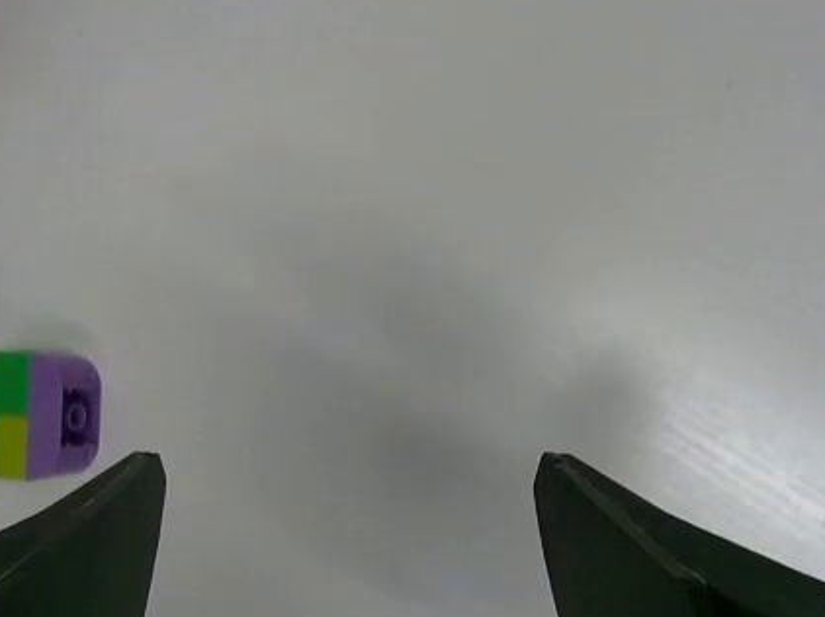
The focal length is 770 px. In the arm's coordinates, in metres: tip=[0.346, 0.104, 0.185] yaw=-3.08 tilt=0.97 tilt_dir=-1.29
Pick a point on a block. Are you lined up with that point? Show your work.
Block: pixel (42, 397)
Spot straight below the gripper: (485, 442)
Gap right in the picture ≈ -0.208 m
Gap up in the picture ≈ 0.021 m
Picture right, in the arm's axes = (cos(yaw), sin(yaw)) = (cos(-3.08), sin(-3.08)) = (-0.998, -0.062)
Picture up, in the arm's axes = (-sin(yaw), cos(yaw)) = (0.062, -0.998)
Move = gap right * picture right + gap up * picture up = -0.208 * (-0.998, -0.062) + 0.021 * (0.062, -0.998) = (0.209, -0.008) m
Goal = tip + move = (0.346, 0.104) + (0.209, -0.008) = (0.555, 0.096) m
Distance to move = sqrt(0.209^2 + (-0.008)^2) = 0.209 m
Lined up (within 0.02 m)? 0.209 >= 0.02, so no
